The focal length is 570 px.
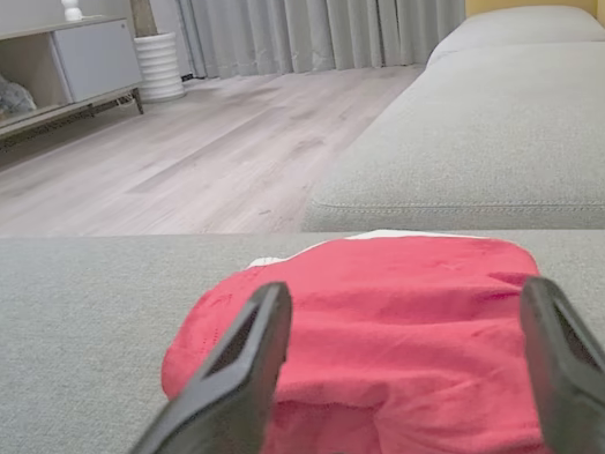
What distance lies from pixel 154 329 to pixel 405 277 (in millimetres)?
176

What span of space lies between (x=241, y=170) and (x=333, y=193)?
1.36 metres

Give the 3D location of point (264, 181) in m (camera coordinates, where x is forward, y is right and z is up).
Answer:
(1.863, -0.114, 0.141)

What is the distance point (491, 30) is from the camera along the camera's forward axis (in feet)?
6.23

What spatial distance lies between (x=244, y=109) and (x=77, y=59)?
759 mm

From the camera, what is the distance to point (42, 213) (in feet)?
6.30

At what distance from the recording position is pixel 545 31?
5.548 feet

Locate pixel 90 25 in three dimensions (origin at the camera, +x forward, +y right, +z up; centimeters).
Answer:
(286.0, -96.4, 92.7)

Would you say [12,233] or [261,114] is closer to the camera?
[12,233]

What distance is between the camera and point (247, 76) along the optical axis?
3.95 metres

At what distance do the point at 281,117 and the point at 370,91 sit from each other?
54.3 centimetres

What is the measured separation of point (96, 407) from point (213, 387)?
0.26 metres

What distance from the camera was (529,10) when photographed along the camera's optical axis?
89.32 inches

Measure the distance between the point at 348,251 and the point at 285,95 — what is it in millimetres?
2983

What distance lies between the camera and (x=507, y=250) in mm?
298

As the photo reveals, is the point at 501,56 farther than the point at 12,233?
No

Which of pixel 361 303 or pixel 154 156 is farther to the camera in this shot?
pixel 154 156

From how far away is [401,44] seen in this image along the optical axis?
362.6 centimetres

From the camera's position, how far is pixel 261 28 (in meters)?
3.91

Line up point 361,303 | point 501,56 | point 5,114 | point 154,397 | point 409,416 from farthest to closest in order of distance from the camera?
point 5,114
point 501,56
point 154,397
point 361,303
point 409,416

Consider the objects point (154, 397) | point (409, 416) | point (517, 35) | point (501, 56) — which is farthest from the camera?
point (517, 35)

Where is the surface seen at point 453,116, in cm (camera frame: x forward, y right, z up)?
(81.7, 21.9, 16.2)

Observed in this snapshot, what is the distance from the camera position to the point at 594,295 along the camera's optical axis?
322 millimetres
